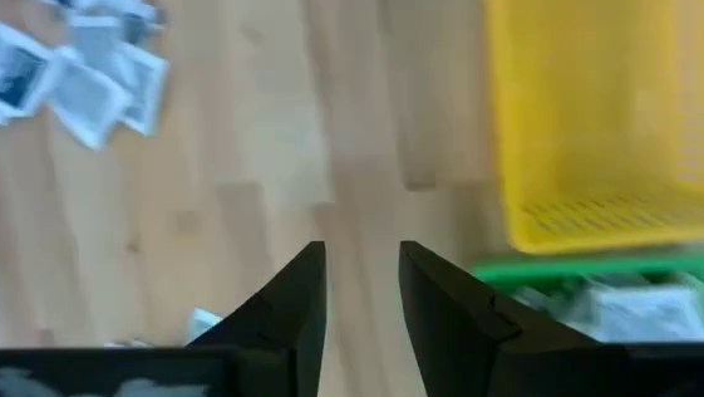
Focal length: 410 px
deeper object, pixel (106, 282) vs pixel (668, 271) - Pixel (106, 282)
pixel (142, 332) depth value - 26.8 cm
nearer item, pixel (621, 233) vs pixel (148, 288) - Pixel (621, 233)
